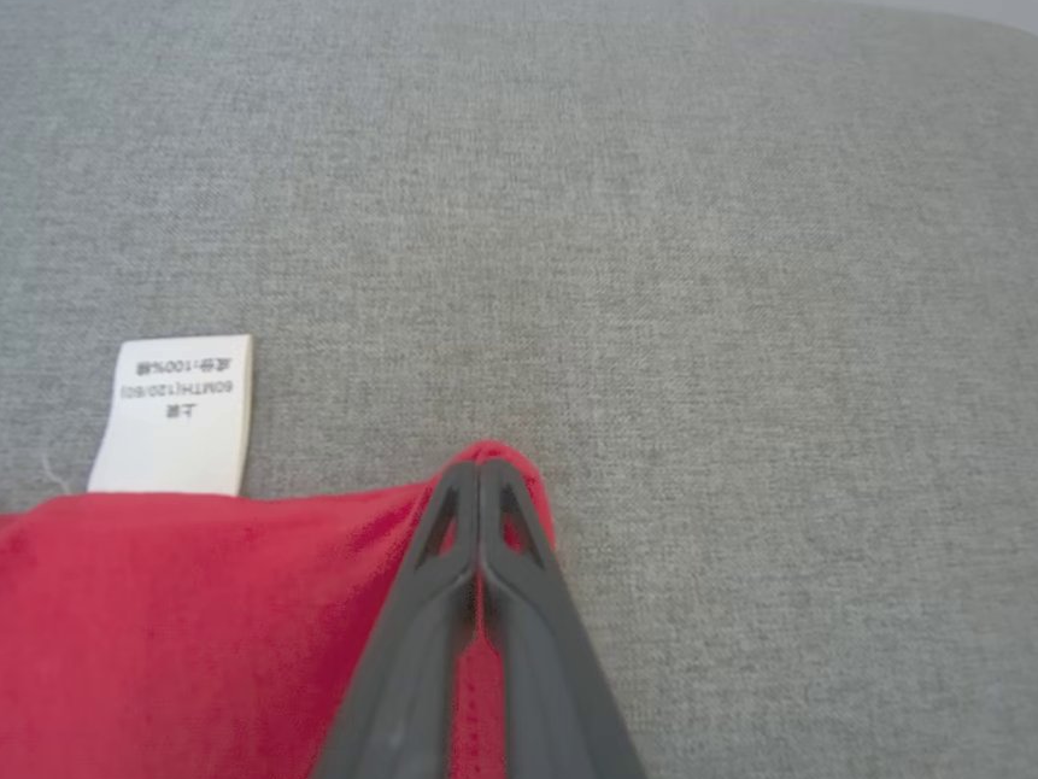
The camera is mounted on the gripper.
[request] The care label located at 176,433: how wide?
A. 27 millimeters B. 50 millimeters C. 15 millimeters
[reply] A
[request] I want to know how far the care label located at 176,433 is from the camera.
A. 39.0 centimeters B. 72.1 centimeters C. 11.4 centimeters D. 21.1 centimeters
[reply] C
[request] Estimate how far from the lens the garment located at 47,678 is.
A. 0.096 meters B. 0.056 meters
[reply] A
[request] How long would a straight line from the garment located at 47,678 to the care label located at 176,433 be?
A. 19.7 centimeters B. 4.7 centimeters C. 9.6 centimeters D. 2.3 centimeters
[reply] B
